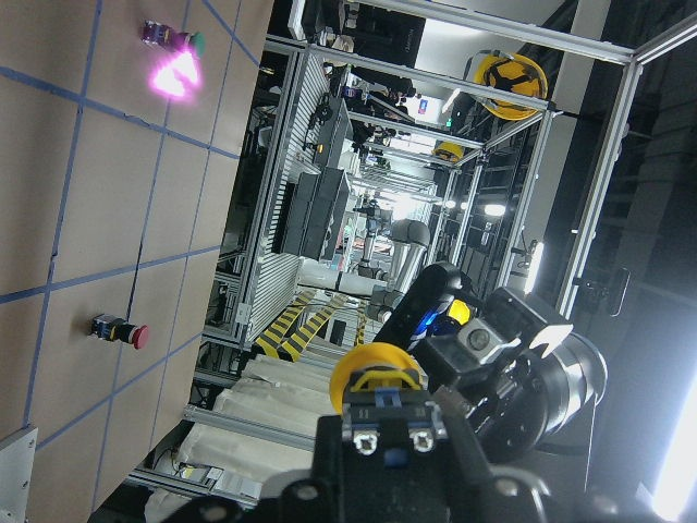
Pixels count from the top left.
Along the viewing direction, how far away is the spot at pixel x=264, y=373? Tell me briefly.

Roughly 208.0 centimeters.

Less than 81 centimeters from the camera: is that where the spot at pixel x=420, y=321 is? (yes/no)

yes

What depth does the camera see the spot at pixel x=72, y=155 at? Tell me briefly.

62.1 centimeters or so.

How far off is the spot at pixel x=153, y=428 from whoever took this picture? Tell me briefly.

I'd estimate 108.4 centimeters.

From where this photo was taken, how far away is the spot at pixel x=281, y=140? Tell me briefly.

The depth is 192.8 centimeters.

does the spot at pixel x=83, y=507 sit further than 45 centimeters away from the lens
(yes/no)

yes

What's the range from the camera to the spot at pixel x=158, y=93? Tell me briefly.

That's 80.8 centimeters.

